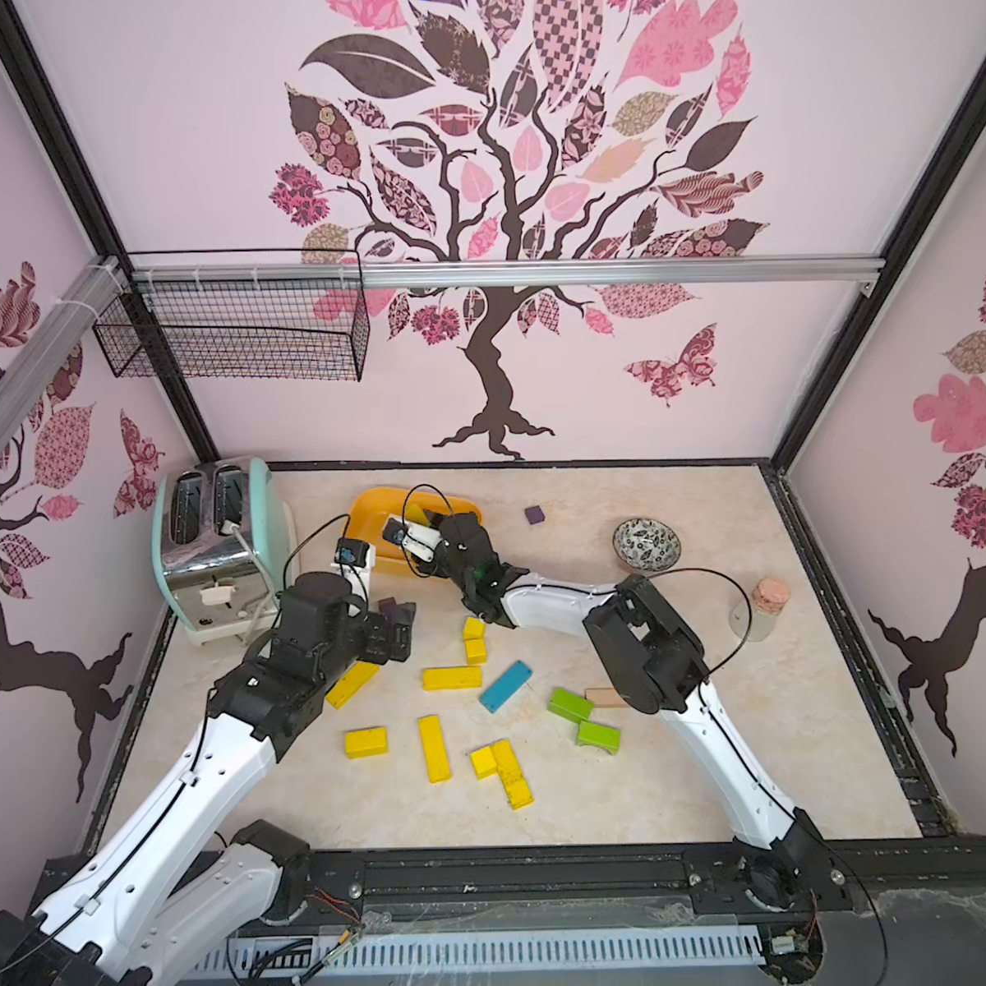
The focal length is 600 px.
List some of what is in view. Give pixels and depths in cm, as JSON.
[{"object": "yellow short block", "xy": [375, 741], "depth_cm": 85.7}, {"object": "teal long block", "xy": [494, 698], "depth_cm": 91.4}, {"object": "black wire basket", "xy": [318, 334], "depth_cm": 83.8}, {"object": "yellow horizontal mid block", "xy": [433, 678], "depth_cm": 93.2}]
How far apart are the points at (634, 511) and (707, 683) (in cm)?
55.2
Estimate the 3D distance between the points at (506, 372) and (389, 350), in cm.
22.1
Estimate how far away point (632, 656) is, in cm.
63.7
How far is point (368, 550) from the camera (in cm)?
69.9
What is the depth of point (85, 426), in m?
0.868
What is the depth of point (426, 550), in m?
0.916
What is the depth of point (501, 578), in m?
0.835
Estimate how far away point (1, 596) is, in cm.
71.1
